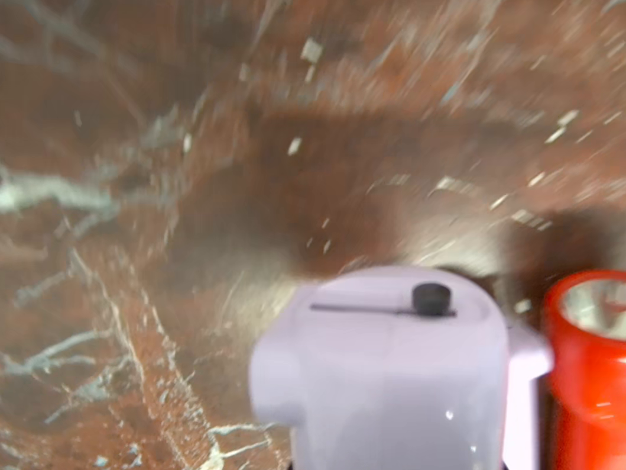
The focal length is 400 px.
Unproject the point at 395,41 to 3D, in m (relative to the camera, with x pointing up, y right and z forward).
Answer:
(0.053, 0.025, 0.115)

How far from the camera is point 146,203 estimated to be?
0.444ft

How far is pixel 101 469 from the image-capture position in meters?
0.168

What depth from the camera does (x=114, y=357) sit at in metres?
0.153

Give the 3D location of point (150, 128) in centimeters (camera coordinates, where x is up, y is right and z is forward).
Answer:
(2.9, -4.5, 12.9)

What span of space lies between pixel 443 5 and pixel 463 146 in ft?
0.127

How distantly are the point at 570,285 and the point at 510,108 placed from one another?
6.1 centimetres

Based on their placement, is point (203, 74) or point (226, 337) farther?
point (226, 337)

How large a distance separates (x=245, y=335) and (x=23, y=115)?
3.38 inches

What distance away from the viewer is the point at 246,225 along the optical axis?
135mm

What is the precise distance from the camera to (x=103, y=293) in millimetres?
145

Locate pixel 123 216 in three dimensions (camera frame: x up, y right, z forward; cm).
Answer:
(0.5, -5.5, 13.7)

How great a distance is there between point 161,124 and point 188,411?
0.095 m

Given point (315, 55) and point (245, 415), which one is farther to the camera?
point (245, 415)

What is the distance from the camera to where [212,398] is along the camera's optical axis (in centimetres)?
15.6

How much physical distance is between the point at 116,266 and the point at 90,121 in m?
0.041

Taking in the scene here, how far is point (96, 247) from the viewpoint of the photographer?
141 millimetres

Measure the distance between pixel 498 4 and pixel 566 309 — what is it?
0.091 metres

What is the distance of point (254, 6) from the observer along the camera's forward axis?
4.58 inches

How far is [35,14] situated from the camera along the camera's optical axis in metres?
0.122

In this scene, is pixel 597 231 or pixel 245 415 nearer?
pixel 597 231
